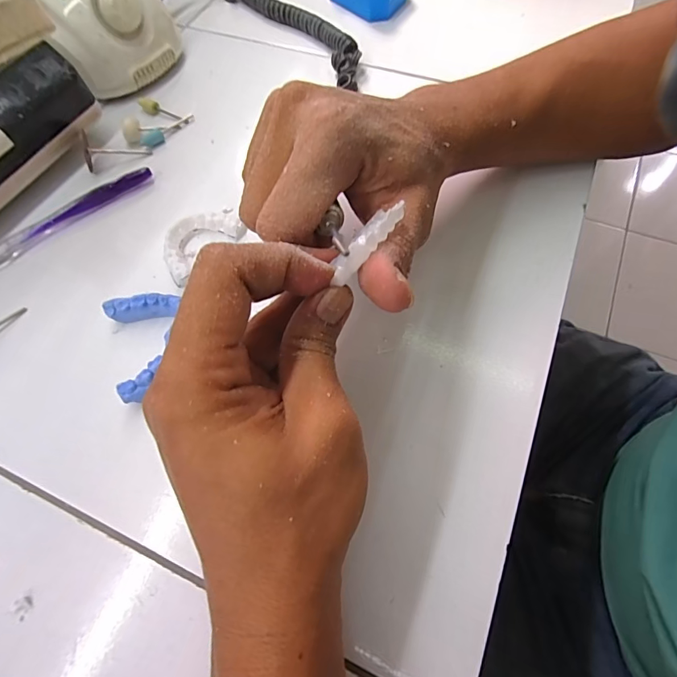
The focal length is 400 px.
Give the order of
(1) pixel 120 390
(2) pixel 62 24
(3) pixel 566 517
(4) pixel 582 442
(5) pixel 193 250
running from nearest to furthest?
1. (1) pixel 120 390
2. (5) pixel 193 250
3. (2) pixel 62 24
4. (3) pixel 566 517
5. (4) pixel 582 442

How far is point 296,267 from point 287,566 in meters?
0.10

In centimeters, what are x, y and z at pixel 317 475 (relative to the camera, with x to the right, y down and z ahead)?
(-0.7, 4.6, 13.3)

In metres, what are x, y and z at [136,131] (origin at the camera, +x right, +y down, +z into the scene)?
(-0.163, -0.166, 0.319)

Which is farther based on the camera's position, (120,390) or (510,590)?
(510,590)

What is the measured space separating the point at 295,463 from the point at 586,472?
1.233 ft

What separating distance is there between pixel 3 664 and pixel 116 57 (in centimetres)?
67.0

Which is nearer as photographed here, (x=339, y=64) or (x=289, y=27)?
(x=339, y=64)

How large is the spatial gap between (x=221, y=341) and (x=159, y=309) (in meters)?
0.13

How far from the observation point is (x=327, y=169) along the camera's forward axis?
16.4 cm

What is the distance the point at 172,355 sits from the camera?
0.423 ft

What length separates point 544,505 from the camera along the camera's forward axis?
39.1cm

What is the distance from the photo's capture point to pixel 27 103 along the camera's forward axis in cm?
27.0

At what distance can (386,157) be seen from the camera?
0.18 metres

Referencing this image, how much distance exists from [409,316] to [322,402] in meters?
0.12

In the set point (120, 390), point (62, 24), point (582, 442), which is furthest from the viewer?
point (582, 442)

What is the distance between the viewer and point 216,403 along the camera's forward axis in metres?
0.13

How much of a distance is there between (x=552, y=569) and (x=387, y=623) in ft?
0.90

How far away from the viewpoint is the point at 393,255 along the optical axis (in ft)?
0.52

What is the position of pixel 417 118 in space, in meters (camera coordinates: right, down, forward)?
(0.040, -0.112, 0.202)

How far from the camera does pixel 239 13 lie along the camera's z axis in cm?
40.8

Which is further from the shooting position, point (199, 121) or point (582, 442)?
point (582, 442)

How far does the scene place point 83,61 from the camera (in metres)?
0.32
